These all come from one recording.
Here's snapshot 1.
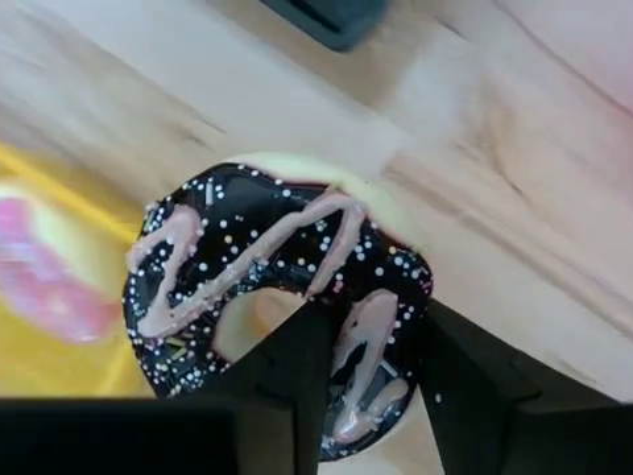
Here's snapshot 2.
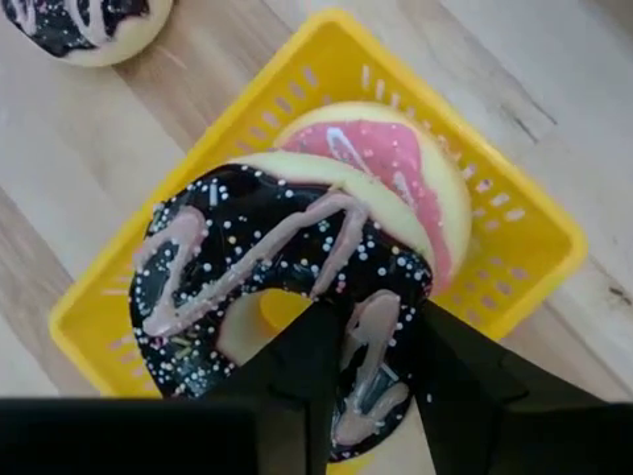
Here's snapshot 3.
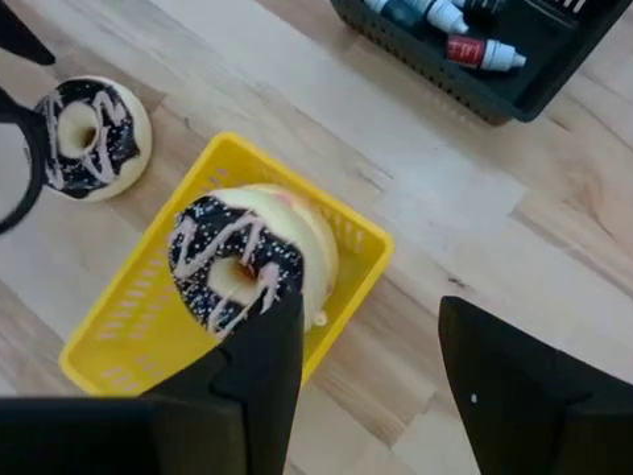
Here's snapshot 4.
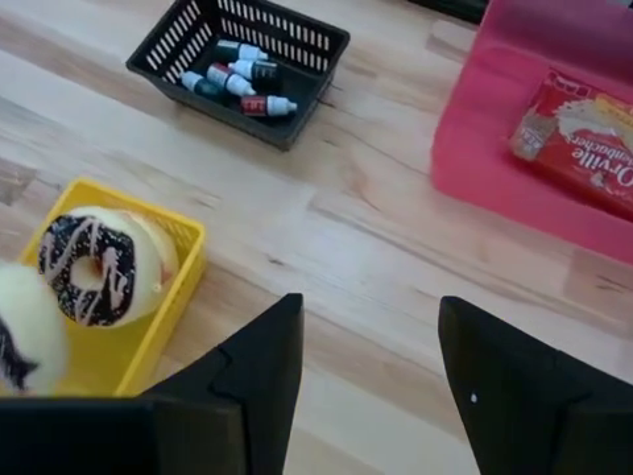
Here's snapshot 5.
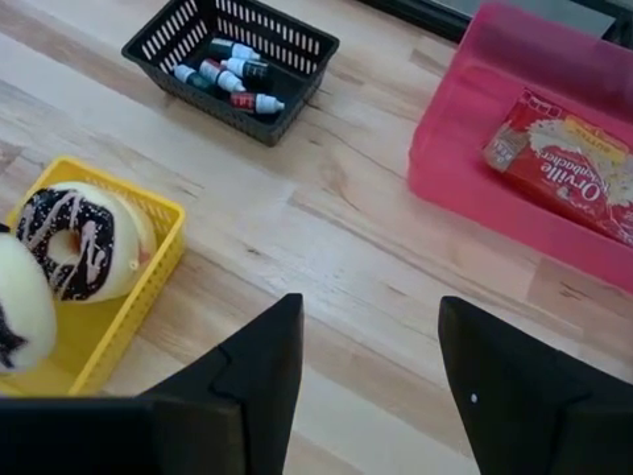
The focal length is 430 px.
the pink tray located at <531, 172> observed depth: 14 inches
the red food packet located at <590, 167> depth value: 15 inches
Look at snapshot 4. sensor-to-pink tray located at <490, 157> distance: 15 inches
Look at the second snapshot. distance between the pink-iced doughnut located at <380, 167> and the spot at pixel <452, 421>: 3 inches
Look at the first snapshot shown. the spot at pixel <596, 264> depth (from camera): 7 inches
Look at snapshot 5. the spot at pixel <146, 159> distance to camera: 15 inches
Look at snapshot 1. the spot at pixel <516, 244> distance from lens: 7 inches
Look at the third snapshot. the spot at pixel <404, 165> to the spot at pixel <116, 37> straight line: 9 inches
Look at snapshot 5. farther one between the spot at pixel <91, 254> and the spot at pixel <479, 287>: the spot at pixel <479, 287>
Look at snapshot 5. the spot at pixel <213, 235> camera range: 14 inches
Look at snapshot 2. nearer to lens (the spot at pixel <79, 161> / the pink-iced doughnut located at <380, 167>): the pink-iced doughnut located at <380, 167>
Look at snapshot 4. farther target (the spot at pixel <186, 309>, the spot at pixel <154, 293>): the spot at pixel <186, 309>
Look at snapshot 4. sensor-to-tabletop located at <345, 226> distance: 14 inches
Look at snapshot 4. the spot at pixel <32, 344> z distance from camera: 8 inches
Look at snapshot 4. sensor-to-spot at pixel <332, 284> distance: 13 inches
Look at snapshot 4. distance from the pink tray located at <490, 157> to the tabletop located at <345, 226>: 6 inches
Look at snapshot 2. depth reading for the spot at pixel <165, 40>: 8 inches
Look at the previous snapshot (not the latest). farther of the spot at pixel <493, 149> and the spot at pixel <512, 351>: the spot at pixel <493, 149>
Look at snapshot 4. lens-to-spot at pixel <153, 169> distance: 15 inches
